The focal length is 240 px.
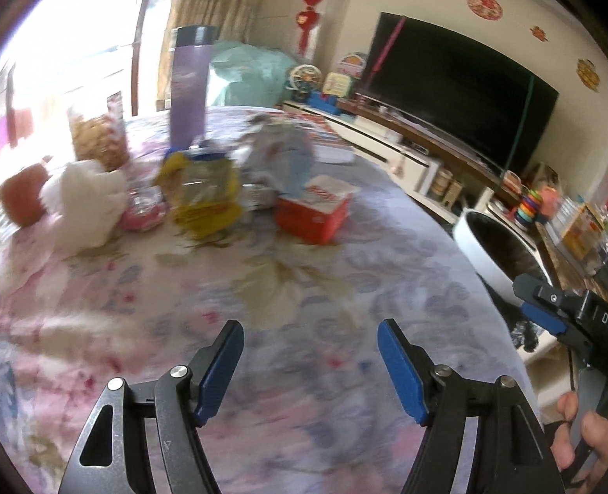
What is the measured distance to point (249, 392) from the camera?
0.401 feet

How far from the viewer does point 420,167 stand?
1183mm

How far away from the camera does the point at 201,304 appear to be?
156 millimetres

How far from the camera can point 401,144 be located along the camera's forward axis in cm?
124.8

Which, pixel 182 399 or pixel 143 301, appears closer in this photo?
pixel 182 399

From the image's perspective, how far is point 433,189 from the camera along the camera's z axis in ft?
4.034

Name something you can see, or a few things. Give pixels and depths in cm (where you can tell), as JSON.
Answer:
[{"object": "pale blue bag", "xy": [284, 161], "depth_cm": 18.2}, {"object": "snack jar", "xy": [98, 139]}, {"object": "yellow wrapper", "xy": [204, 196], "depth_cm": 17.0}, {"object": "crumpled white tissue", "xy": [83, 206]}, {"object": "TV", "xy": [456, 91], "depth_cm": 95.6}, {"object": "purple flask", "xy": [188, 104], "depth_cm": 26.5}]

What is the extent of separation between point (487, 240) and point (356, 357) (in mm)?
360

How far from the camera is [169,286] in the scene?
0.524 ft

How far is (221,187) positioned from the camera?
172 mm

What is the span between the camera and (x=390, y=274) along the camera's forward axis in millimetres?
212

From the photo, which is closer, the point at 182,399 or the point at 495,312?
the point at 182,399

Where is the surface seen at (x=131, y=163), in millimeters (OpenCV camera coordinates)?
(-257, -129, 276)

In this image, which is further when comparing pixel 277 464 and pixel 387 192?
pixel 387 192

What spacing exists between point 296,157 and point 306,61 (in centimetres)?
194.2

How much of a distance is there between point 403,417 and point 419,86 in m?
1.586

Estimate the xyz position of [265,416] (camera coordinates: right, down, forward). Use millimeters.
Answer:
(-23, 98, 113)

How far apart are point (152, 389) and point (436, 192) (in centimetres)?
147.2
